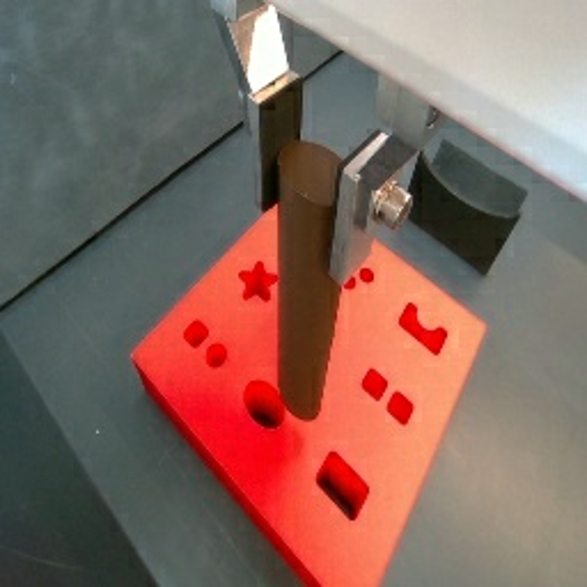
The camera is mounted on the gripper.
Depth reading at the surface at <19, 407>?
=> 288mm
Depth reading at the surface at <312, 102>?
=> 581mm
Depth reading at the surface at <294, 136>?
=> 146mm
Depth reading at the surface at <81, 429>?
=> 319mm
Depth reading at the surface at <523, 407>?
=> 352mm
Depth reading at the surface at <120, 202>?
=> 433mm
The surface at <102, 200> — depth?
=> 420mm
